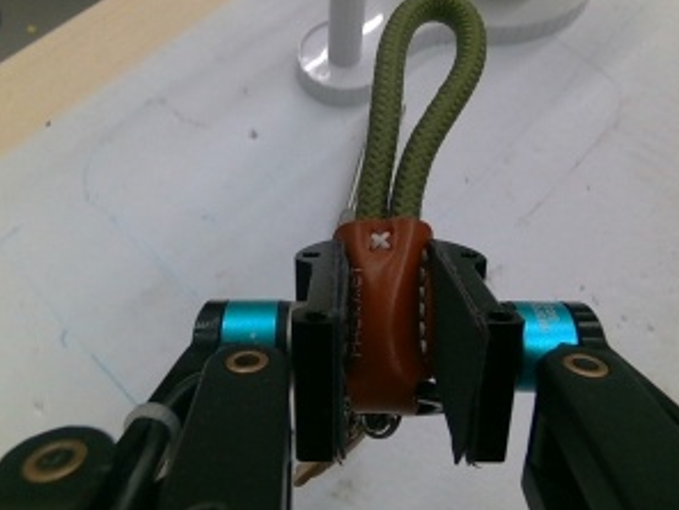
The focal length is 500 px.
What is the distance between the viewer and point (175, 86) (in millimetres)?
307

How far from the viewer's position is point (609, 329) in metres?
0.254

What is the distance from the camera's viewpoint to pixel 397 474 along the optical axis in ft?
0.735

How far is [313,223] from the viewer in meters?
0.273

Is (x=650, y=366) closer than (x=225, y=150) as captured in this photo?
Yes

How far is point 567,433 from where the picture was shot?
0.064 m

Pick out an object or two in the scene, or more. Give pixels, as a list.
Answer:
- olive-green cord-loop keychain [384,318]

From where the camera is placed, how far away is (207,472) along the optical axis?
5.2 cm

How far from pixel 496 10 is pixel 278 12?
0.469ft

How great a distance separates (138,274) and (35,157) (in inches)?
3.97

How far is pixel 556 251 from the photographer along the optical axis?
0.270 meters

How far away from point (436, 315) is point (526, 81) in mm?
272

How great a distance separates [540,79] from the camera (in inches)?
12.51

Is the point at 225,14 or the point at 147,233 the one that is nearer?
the point at 147,233

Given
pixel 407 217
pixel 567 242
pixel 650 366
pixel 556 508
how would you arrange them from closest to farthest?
pixel 556 508 → pixel 407 217 → pixel 650 366 → pixel 567 242

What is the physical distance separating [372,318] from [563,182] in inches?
9.17

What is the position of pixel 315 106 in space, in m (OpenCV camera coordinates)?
(-0.015, -0.090, 0.304)

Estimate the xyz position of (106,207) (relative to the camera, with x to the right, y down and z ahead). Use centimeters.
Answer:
(-12.9, -2.6, 27.3)
